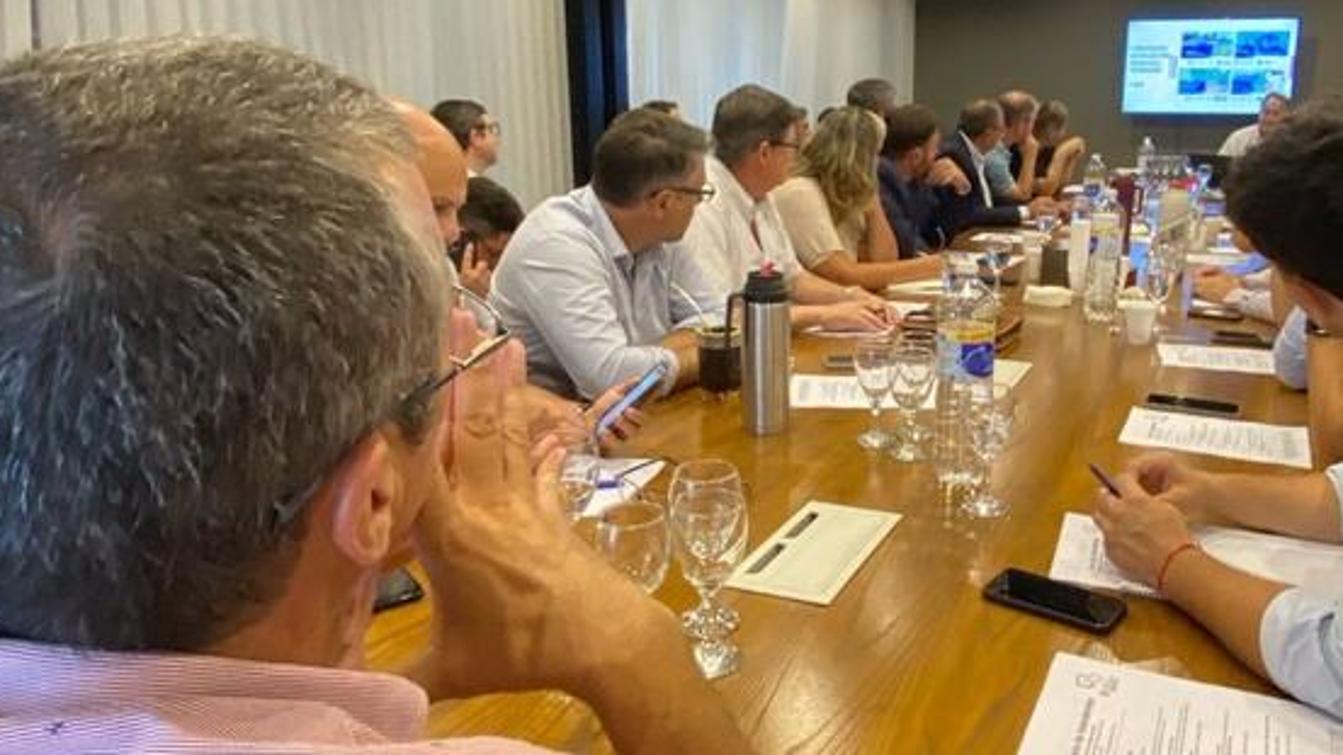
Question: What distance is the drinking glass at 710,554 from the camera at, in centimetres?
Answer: 99.9

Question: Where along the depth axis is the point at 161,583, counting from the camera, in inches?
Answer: 19.9

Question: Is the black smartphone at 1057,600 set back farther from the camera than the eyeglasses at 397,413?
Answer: Yes.

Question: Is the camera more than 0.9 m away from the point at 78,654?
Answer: No.

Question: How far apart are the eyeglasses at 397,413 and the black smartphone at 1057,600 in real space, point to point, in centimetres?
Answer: 64.0

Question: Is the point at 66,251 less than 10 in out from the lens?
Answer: No.

